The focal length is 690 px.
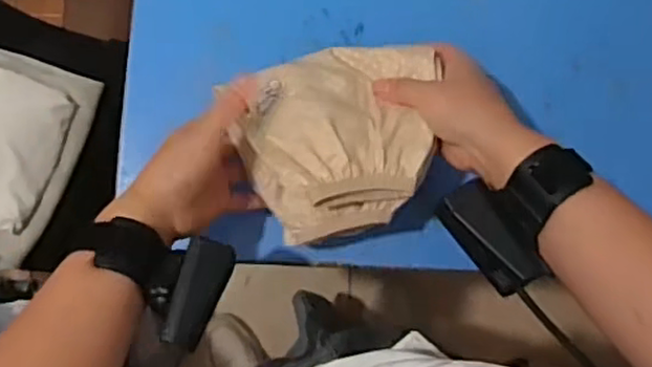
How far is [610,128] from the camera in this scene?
0.625 m

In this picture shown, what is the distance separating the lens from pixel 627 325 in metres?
0.395

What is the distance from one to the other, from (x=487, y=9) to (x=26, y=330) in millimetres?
464

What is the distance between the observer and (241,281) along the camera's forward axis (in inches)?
52.72

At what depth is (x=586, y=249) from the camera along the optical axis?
1.351 ft

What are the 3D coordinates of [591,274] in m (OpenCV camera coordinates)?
(0.152, 0.051, 0.409)

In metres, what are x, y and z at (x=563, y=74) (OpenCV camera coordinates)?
(0.214, -0.099, 0.623)

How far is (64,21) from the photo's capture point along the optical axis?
950mm

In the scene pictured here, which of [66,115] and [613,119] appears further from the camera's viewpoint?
[66,115]

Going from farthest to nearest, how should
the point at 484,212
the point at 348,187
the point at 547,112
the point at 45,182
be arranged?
the point at 45,182, the point at 547,112, the point at 348,187, the point at 484,212

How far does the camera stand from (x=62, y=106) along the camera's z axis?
84.9 cm

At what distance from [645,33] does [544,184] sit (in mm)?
282

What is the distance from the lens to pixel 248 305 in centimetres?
133.8

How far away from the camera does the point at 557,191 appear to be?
429 millimetres

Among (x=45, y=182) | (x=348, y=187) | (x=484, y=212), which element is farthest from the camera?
(x=45, y=182)

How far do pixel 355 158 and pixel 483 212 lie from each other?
0.329 feet

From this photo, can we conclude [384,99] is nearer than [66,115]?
Yes

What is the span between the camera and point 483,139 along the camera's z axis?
461mm

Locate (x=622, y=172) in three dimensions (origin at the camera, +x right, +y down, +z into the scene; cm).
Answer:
(26.3, -1.1, 62.4)

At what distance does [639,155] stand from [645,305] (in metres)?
0.274

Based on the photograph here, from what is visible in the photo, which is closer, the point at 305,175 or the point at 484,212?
the point at 484,212

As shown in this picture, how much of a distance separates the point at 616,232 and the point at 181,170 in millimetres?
268

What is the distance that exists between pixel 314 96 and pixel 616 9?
319 mm
